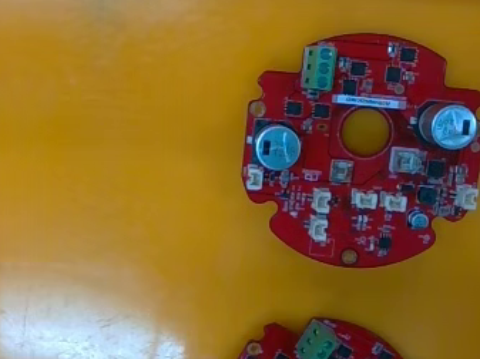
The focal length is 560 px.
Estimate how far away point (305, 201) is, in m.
0.221
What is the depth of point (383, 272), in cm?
24.1
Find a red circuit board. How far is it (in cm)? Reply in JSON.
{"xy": [449, 185], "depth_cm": 21.7}
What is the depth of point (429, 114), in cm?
20.6
